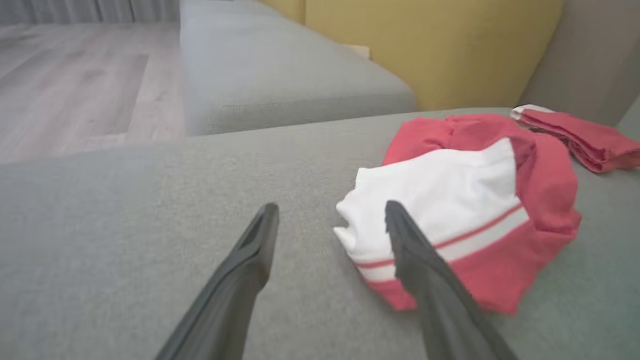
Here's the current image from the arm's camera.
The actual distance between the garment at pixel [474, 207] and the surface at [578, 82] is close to 31.0 in.
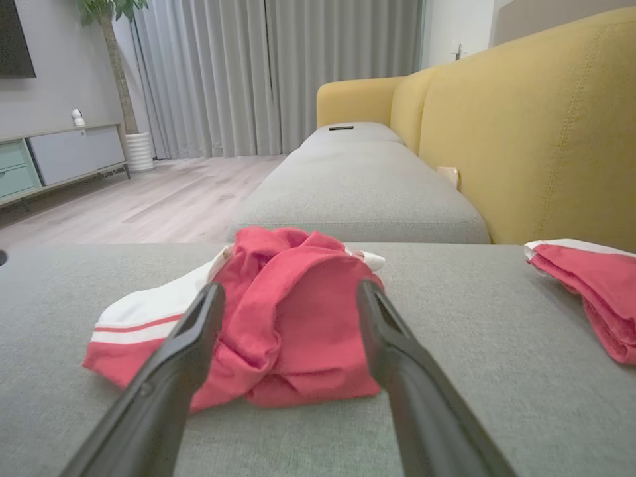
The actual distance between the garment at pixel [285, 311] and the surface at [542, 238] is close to 22.4 in.
